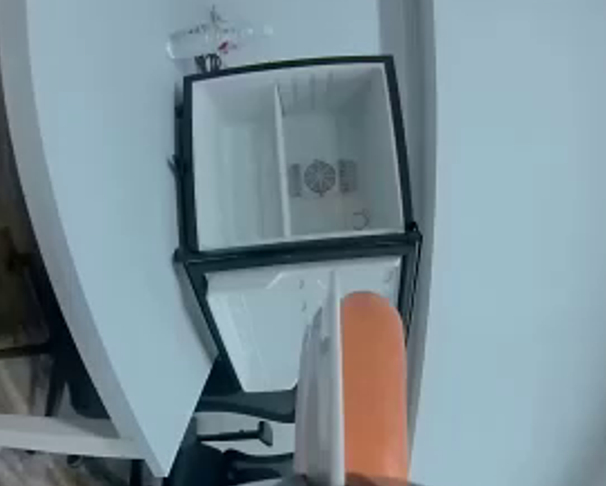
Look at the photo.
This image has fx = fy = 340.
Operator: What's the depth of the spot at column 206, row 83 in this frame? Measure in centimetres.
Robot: 74
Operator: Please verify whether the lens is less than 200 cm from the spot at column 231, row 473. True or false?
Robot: true
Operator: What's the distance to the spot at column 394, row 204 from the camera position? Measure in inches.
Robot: 26
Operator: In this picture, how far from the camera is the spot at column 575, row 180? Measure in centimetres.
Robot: 114
